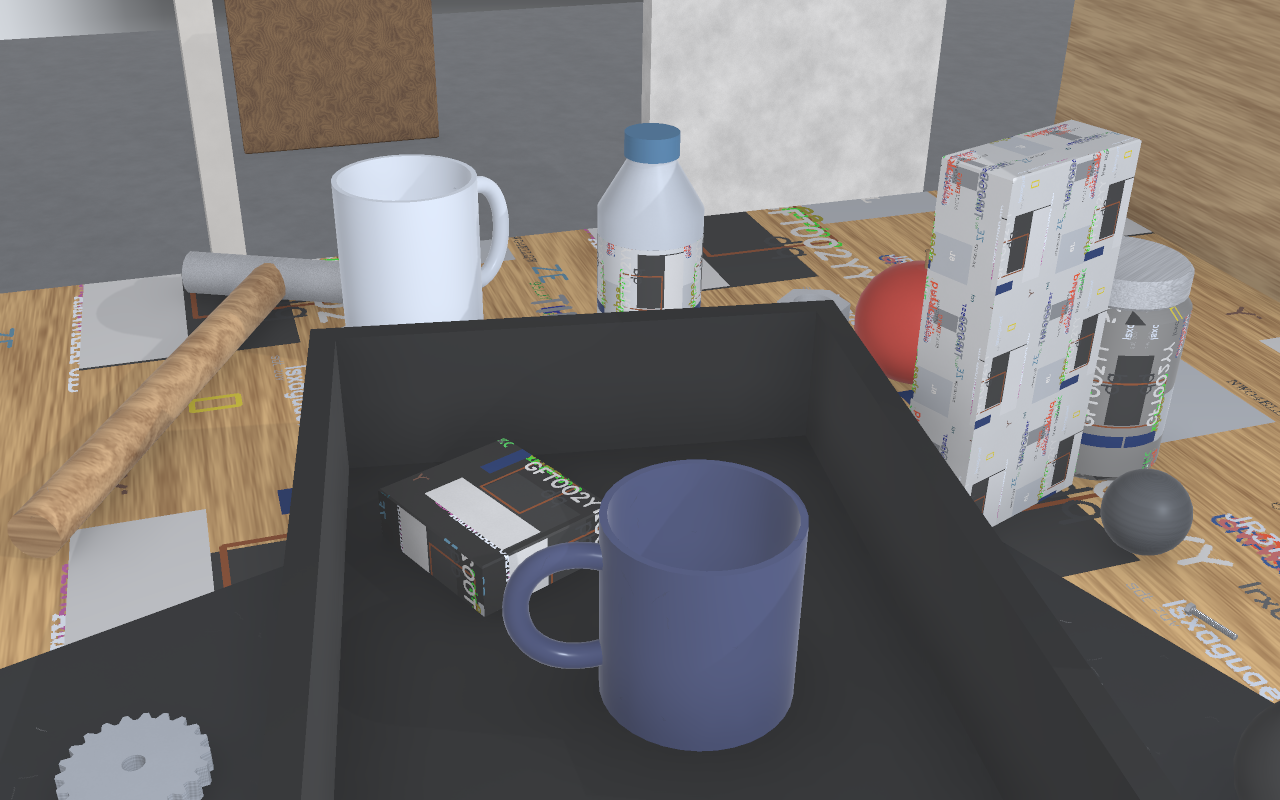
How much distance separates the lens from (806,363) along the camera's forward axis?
681mm

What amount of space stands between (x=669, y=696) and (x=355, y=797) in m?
0.117

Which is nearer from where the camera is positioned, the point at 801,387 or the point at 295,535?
the point at 295,535

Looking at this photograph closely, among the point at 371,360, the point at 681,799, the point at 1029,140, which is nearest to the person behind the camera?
the point at 681,799

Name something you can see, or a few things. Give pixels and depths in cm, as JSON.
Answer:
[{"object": "bottle", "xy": [649, 228], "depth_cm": 70.7}]

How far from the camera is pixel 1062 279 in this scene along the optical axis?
1.924ft

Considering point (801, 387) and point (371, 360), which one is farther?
point (801, 387)

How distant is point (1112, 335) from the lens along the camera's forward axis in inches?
24.82

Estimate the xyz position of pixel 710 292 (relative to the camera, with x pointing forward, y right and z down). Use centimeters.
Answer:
(86.9, 4.6, -7.0)

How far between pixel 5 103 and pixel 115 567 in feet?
12.039

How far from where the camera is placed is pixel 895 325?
2.377 feet

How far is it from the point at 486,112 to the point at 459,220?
3150 mm

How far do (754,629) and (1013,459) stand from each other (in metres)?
0.205

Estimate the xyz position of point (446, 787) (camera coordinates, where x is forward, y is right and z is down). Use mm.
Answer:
(479, -69, 139)

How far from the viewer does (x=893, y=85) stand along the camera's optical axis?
201.1 centimetres

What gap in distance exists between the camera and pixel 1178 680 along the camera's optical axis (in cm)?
54.0

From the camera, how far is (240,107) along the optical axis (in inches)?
132.62

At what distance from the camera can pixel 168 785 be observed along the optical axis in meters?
0.469
